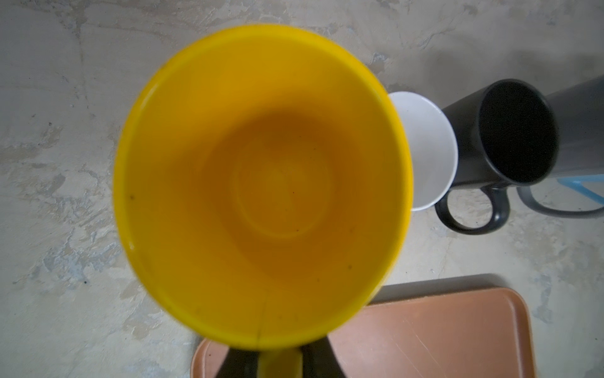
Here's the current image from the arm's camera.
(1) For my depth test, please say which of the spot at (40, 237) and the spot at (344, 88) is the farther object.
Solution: The spot at (40, 237) is deeper.
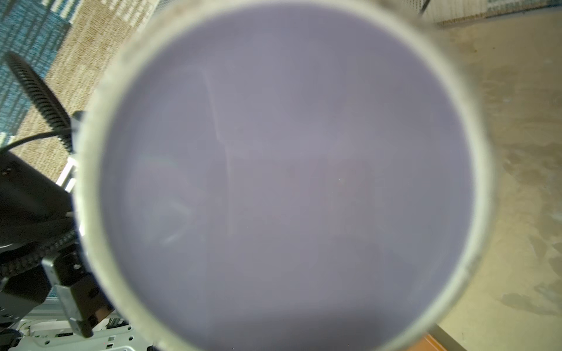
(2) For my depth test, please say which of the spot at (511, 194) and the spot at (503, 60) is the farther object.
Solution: The spot at (503, 60) is deeper.
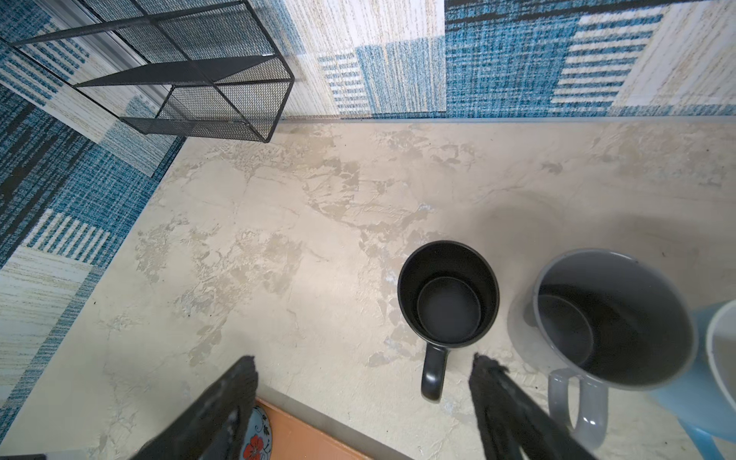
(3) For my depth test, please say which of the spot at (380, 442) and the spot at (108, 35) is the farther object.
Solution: The spot at (108, 35) is deeper.
